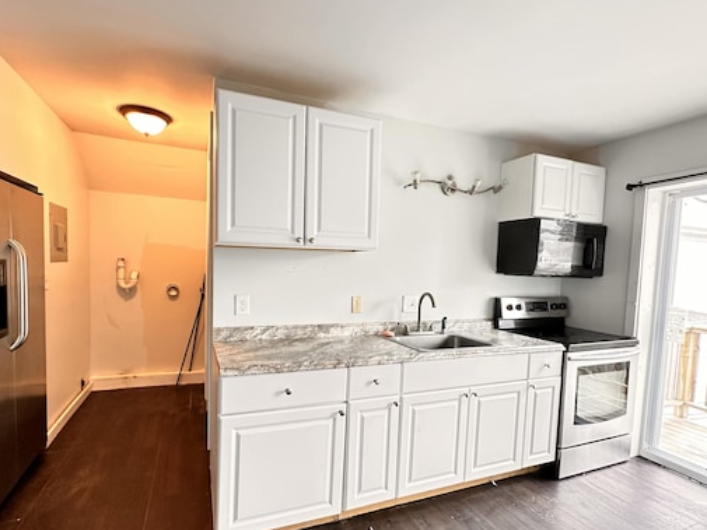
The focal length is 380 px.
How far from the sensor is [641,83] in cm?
223

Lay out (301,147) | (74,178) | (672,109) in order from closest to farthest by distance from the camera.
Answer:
(301,147) < (672,109) < (74,178)

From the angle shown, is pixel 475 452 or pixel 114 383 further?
pixel 114 383

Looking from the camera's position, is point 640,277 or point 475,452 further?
point 640,277

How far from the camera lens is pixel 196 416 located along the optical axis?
10.5 ft

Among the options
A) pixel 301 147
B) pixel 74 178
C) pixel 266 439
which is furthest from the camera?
pixel 74 178

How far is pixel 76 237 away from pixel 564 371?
4017mm

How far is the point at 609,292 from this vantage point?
10.1 ft

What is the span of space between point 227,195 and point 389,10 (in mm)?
1111

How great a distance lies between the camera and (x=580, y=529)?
6.57ft

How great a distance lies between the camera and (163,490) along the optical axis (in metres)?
2.14

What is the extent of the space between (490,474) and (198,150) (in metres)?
3.60

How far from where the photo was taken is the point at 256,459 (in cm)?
171

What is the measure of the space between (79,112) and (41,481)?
8.29ft

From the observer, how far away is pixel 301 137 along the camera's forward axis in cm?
212

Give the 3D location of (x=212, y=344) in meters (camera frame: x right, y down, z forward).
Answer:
(-0.88, 0.50, 2.30)

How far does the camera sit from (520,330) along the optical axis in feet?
10.2

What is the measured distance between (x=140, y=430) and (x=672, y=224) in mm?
4316

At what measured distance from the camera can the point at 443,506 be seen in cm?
216

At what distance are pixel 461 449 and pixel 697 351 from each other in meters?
2.06

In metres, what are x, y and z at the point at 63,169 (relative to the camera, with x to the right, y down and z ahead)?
(-2.32, -0.75, 3.02)

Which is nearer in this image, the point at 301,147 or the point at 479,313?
the point at 301,147

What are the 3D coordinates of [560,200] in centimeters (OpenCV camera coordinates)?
(155, -47, 298)
